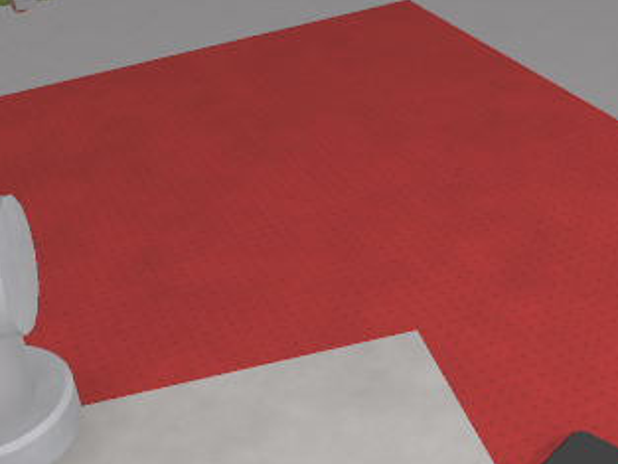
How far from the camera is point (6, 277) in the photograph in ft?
1.757

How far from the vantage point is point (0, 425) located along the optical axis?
59.4 cm

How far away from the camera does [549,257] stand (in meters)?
0.765

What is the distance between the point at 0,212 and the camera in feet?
1.773

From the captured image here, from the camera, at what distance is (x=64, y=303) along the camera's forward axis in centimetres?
76.0

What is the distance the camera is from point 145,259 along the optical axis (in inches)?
31.69

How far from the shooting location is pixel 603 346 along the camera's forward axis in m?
0.669

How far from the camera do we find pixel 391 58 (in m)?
1.130
